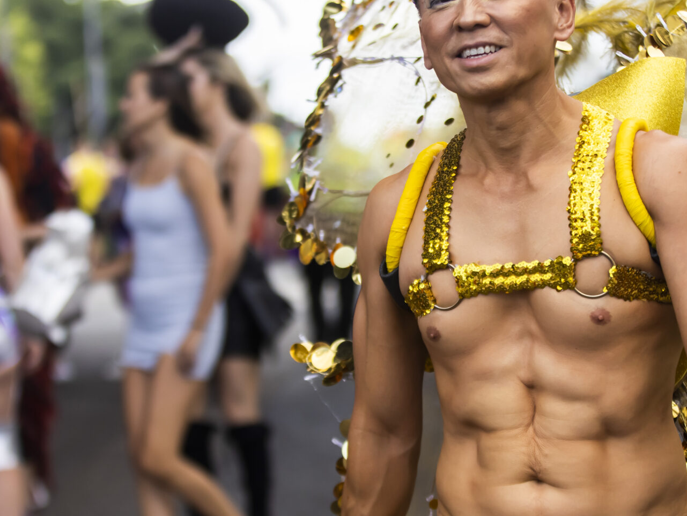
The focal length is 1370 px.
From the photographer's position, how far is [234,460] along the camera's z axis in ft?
27.1

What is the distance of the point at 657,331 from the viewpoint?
227 centimetres

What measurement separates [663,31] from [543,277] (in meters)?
0.67

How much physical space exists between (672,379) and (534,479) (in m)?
0.29

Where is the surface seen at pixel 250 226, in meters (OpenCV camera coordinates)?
(-0.37, -0.13, 5.55)

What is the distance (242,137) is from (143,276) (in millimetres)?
693

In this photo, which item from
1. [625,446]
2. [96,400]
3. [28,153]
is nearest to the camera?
[625,446]

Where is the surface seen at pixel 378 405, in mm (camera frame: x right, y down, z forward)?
(67, 277, 2600)

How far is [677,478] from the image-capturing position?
92.7 inches

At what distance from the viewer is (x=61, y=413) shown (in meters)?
10.1

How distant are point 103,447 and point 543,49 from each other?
699cm

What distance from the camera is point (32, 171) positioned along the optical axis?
23.4 feet

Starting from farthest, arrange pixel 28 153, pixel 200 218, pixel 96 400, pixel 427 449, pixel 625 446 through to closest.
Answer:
pixel 96 400 > pixel 28 153 > pixel 200 218 > pixel 427 449 > pixel 625 446

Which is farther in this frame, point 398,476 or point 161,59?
point 161,59

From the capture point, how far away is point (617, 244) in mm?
2212

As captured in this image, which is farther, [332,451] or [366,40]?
[332,451]

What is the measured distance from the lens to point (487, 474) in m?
2.36

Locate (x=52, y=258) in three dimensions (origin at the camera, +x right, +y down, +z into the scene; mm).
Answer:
(-1280, 1, 6121)

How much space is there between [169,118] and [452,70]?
10.6ft

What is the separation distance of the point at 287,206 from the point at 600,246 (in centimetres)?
91

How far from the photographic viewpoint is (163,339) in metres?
5.27

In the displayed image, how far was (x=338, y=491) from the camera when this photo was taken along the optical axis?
111 inches

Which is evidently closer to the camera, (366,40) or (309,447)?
(366,40)
